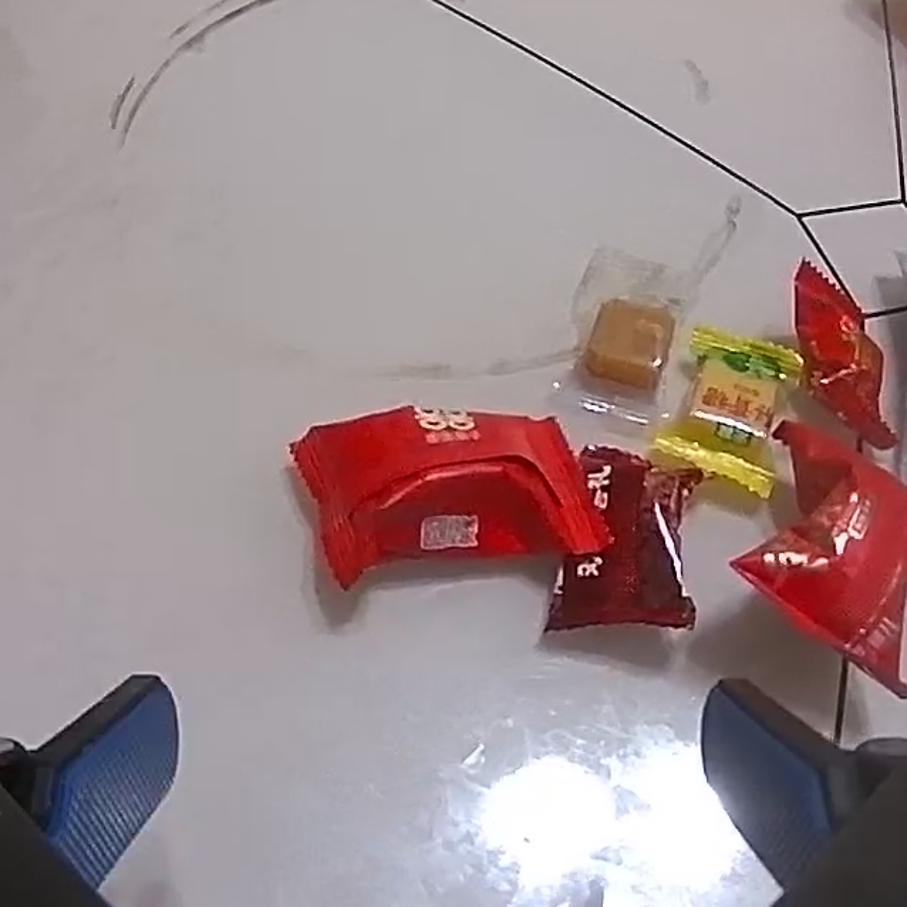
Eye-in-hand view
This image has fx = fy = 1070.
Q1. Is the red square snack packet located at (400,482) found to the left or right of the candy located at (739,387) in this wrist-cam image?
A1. Left.

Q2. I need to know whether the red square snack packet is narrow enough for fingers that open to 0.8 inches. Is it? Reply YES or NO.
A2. NO.

